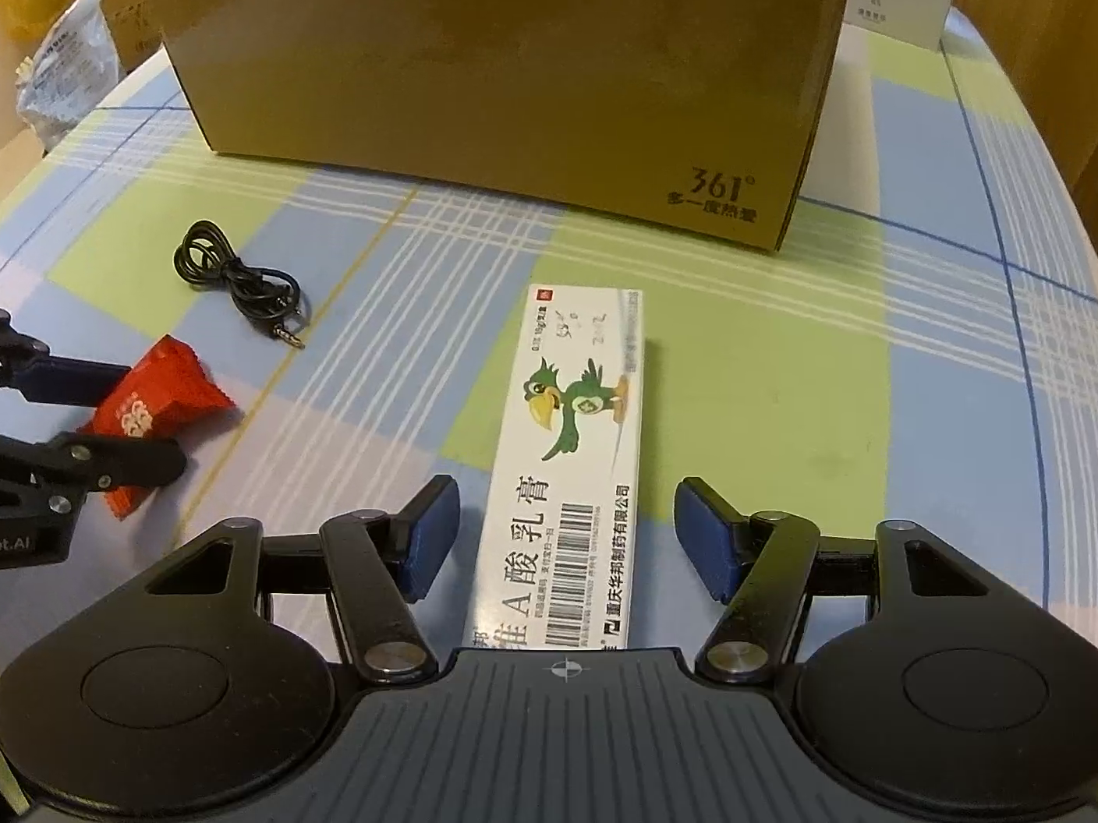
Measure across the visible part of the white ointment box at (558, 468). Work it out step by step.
Real size ≈ 3.4 cm
Opposite edges: (493, 464), (638, 473)
Apparent size = √((638 - 493)² + (473 - 464)²) = 145 px
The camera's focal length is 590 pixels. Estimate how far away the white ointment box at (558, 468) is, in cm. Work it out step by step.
Depth = focal length × real size / apparent size = 590 × 3.4 / 145 = 13.8 cm
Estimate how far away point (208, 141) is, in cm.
30.0
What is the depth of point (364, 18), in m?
0.20
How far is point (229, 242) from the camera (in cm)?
25.6
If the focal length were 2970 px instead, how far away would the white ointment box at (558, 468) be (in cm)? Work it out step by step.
Depth = focal length × real size / apparent size = 2970 × 3.4 / 145 = 69.6 cm
